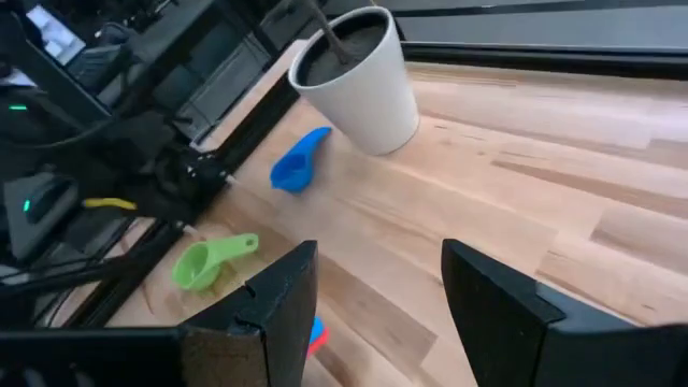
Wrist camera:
In the camera's view, shifting the gripper which way, left or right, would narrow the sideways gap to the green cup? left
To keep clear of the green cup, which way should the gripper head, right or left, from the camera's view? right
